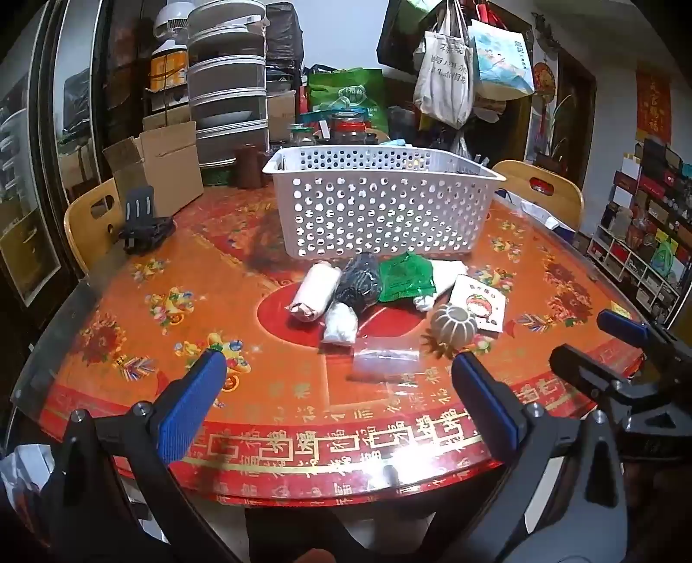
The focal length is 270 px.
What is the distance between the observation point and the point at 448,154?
0.421 meters

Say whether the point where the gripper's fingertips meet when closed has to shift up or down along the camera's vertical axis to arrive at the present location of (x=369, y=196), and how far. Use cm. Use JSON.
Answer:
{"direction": "up", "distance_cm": 11.9}

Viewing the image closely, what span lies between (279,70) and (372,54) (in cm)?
68.1

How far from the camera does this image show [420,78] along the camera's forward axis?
2.653ft

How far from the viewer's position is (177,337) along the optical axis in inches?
9.22

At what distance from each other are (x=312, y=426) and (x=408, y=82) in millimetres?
1678

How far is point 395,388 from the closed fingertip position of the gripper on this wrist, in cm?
10.1

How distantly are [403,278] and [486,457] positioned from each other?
20.1 centimetres

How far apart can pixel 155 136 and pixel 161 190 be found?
0.120 meters

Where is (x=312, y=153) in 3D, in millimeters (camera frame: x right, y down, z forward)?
(-47, -211, 433)

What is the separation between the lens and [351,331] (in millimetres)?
225

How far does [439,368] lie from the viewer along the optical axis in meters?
0.213

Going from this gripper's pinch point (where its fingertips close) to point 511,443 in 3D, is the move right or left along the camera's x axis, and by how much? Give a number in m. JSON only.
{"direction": "right", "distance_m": 0.048}

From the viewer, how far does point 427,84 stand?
32.01 inches

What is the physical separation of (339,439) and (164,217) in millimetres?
505

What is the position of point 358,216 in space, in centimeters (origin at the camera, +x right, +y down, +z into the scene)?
(2.2, -6.5, 29.7)

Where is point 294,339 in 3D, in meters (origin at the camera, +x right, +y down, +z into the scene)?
(-0.042, 0.061, 0.243)

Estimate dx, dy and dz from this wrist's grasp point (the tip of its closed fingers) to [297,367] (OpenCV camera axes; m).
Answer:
(-0.035, 0.045, 0.086)

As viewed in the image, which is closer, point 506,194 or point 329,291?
point 329,291

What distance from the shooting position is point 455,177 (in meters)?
0.273

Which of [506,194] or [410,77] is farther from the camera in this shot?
[410,77]

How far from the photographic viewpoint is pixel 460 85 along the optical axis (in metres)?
0.747

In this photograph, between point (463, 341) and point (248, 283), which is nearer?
point (463, 341)

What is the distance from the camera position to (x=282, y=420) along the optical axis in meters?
0.174

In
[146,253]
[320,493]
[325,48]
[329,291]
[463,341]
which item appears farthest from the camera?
[325,48]

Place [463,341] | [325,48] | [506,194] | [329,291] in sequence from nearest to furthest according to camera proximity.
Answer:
[463,341] < [329,291] < [506,194] < [325,48]

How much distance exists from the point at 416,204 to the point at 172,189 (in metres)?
0.514
